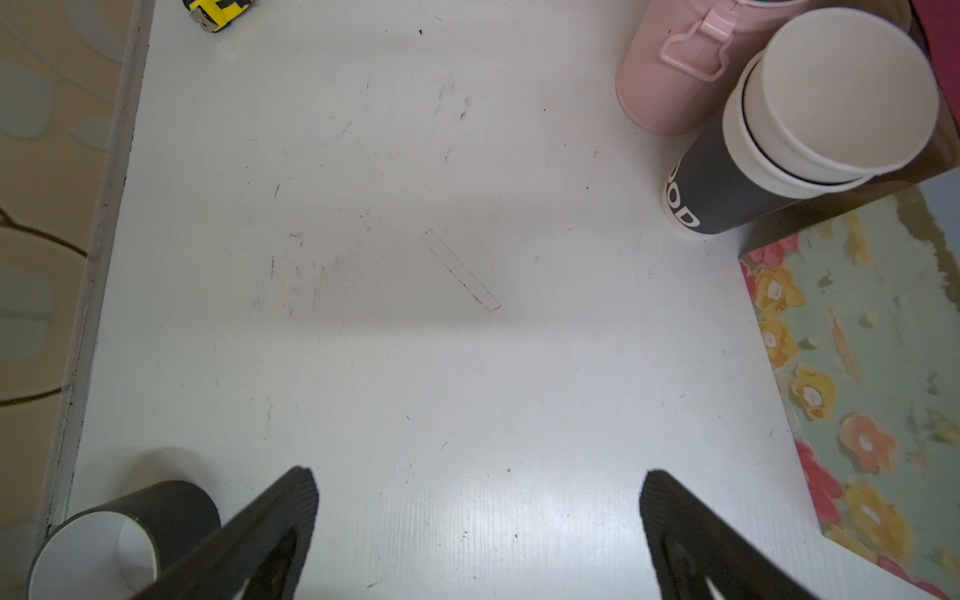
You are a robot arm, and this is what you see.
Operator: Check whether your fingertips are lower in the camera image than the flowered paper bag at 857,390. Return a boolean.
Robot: True.
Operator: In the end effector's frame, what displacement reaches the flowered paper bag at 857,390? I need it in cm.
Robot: The fingertips will meet the flowered paper bag at 857,390 after a gripper-frame move of 24.0 cm to the right, 5.5 cm down and 10.2 cm forward.
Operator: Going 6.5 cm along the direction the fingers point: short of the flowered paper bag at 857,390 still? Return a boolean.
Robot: True
